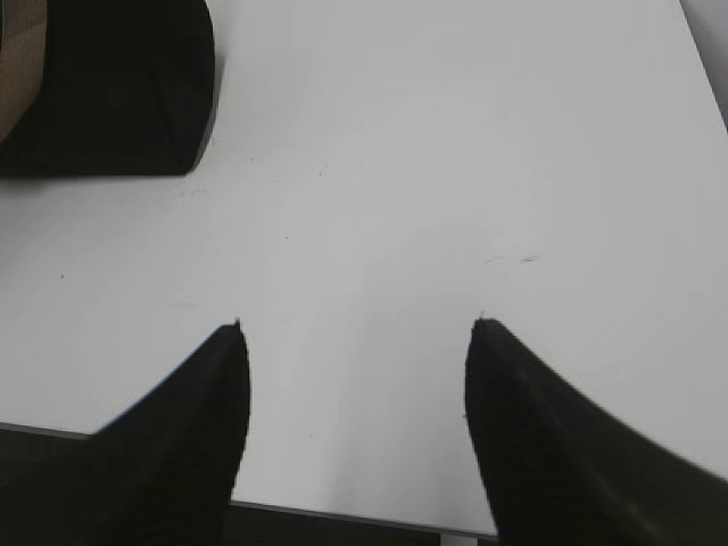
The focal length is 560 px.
the bag seen at 115,92-point 408,31 closer to camera: the bag seen at 115,92
point 216,146 range from camera: 43 cm
nearer item, point 592,283 vs point 382,35: point 592,283
